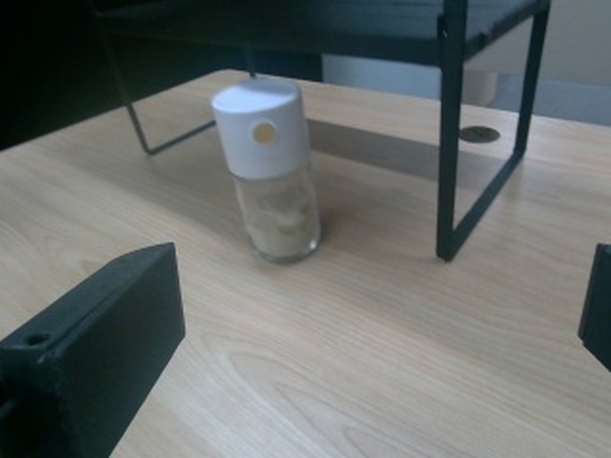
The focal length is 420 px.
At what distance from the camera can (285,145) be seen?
0.339 metres

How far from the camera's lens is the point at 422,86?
72.39 inches

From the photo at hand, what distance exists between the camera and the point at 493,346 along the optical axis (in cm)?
30.5

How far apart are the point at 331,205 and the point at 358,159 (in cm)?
11.8

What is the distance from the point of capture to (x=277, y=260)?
41.4 cm

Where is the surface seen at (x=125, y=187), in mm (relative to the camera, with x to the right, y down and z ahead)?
(-248, -57, 599)

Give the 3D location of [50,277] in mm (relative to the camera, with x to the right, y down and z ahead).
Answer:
(-264, 51, 454)

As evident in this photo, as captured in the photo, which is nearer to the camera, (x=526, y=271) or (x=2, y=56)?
(x=526, y=271)

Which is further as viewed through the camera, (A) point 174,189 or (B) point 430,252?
(A) point 174,189

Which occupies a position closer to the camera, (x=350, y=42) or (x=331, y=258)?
(x=350, y=42)

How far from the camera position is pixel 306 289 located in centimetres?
38.6

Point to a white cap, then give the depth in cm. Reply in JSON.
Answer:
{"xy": [270, 170], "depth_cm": 34.6}

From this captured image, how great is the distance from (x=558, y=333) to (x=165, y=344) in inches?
12.49

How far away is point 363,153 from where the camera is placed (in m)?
0.593

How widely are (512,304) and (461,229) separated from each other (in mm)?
100

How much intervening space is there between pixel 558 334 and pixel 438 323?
92 mm

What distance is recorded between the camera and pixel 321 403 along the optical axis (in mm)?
291

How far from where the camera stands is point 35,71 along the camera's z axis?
102.0 centimetres
